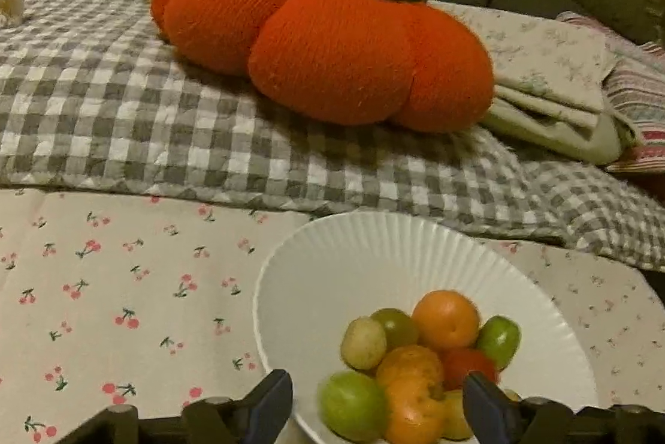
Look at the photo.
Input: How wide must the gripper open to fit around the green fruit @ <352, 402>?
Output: About 30 mm.
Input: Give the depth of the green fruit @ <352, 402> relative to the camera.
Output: About 181 mm.
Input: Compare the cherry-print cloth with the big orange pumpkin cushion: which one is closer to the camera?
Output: The cherry-print cloth.
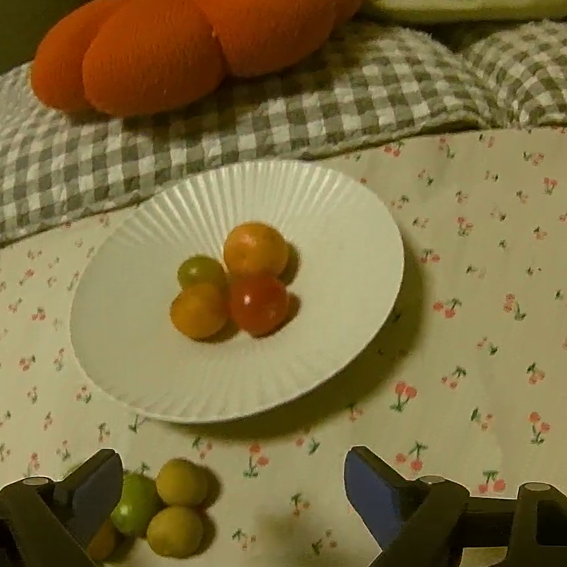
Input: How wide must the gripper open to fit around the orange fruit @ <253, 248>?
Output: About 42 mm.
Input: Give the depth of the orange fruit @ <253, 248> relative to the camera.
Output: About 298 mm.
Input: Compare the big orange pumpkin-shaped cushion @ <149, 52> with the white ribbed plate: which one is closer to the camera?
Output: The white ribbed plate.
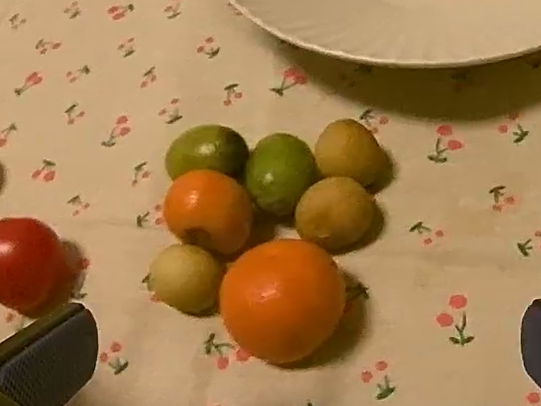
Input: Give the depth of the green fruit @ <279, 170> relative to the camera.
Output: About 251 mm.
